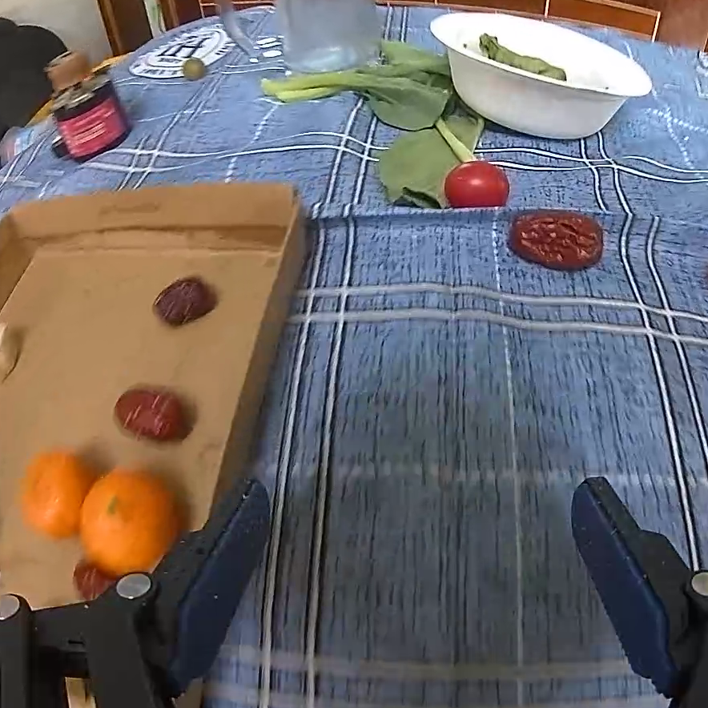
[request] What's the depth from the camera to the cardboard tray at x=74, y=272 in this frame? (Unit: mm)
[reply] Somewhere near 229 mm.
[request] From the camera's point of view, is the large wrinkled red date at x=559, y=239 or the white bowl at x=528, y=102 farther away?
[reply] The white bowl, by depth.
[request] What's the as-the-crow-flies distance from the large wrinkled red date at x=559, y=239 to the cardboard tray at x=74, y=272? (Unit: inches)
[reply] Around 10.4 in, point to point.
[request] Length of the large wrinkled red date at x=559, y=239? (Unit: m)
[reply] Somewhere around 0.045 m.
